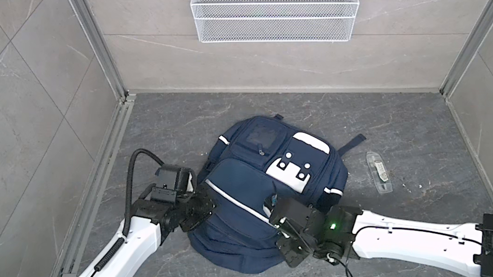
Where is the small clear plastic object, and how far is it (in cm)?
(377, 167), 101.1 cm
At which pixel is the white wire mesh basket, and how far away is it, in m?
(230, 14), 1.023 m
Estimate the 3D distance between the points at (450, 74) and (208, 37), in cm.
85.4
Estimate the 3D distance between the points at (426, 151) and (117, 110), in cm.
107.3
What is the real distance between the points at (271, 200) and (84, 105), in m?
0.67
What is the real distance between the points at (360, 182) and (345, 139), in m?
0.16
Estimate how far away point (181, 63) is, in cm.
117.7
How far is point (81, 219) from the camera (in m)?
0.98
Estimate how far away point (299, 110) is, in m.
1.18
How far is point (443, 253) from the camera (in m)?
0.47
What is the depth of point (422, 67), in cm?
119.0
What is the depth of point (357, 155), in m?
1.06
